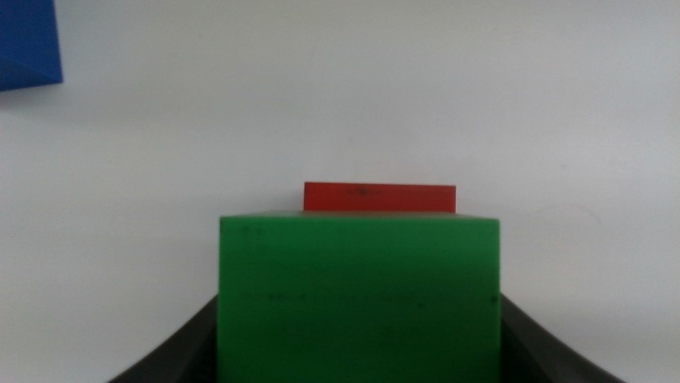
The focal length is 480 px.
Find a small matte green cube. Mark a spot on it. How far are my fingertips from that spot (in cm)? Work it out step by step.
Where the fingertips would meet: at (362, 323), depth ≈ 11.9 cm
Small matte green cube: at (360, 293), depth ≈ 8.3 cm
Ahead = object depth - fingertip depth = 8.3 - 11.9 = -3.6 cm
Right of the fingertips ≈ -0.3 cm
Down from the fingertips ≈ -1.5 cm
Straight-line distance = √(ahead² + right² + down²) = √((-3.6)² + (-0.3)² + (-1.5)²) = 3.9 cm
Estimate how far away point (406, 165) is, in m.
0.196
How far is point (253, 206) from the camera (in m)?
0.194
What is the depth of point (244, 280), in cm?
8.3
